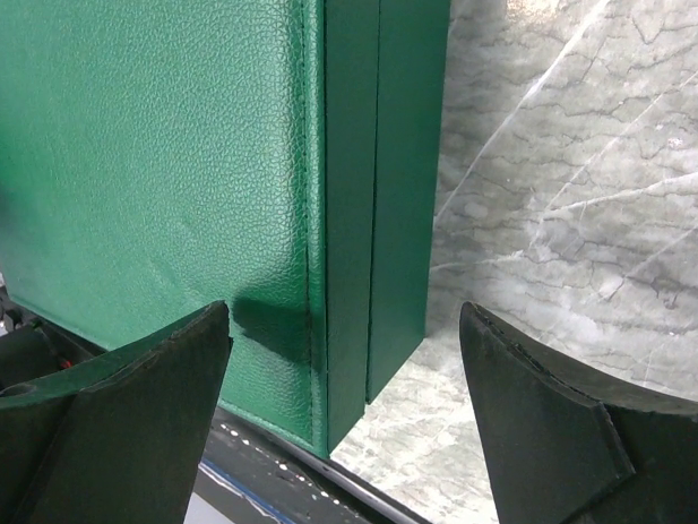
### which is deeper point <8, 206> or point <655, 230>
point <8, 206>

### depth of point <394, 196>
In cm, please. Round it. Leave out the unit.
16

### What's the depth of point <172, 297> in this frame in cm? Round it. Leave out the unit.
17

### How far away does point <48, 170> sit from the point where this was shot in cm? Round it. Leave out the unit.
19

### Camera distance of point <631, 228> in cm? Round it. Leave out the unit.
16

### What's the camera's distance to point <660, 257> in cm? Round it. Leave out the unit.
16

